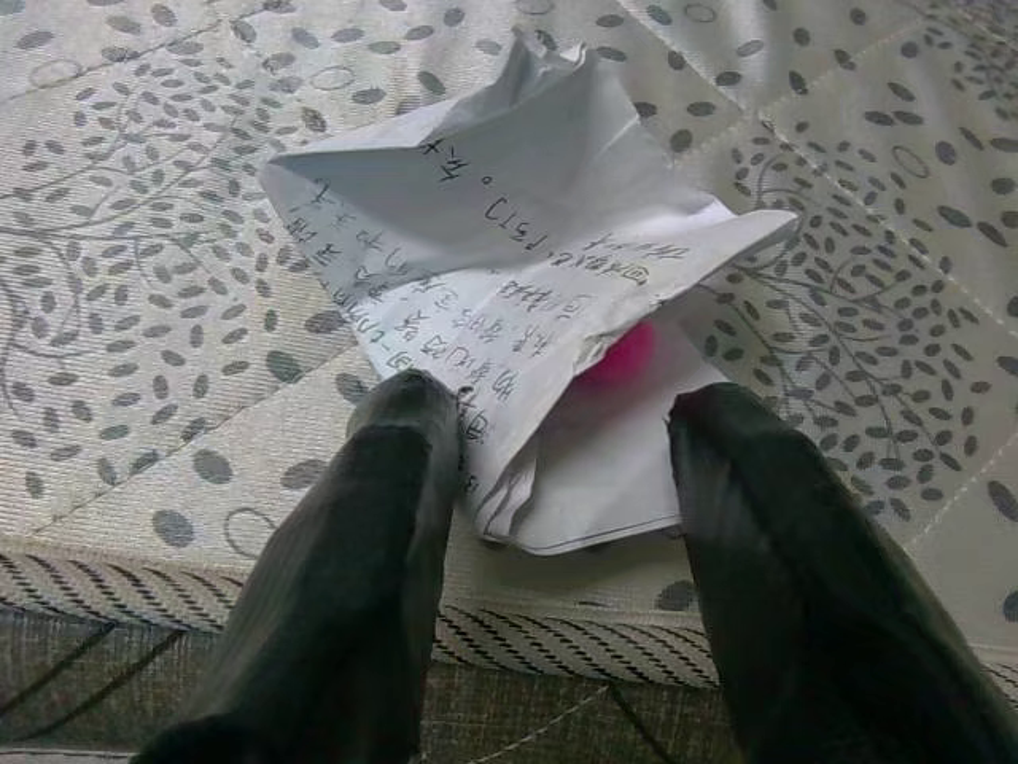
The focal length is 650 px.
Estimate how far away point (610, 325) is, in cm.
10.8
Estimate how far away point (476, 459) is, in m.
0.109
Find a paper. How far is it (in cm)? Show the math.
Pixel: (493, 231)
Opposite edges: (376, 367), (623, 92)
Span in the image = √((623 - 376)² + (367 - 92)²) = 370 px
True span ≈ 7.3 cm
Distance = focal length · true span / span in the image = 650 · 7.3 / 370 = 12.8 cm
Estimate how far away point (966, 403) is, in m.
0.134
